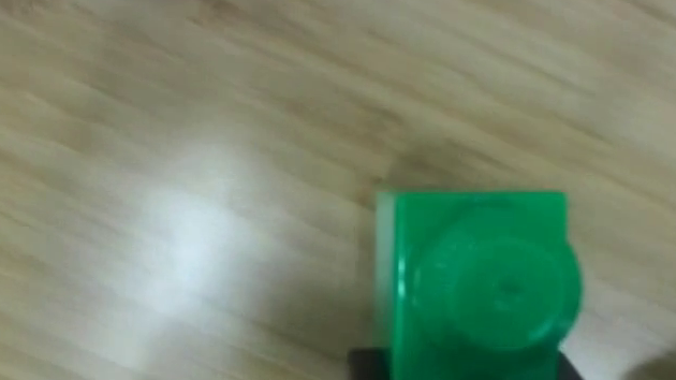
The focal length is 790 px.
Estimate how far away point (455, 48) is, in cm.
18.9
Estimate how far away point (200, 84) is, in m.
0.191
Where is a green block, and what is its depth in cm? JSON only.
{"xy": [493, 238], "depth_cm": 13.0}
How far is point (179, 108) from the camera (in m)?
0.192
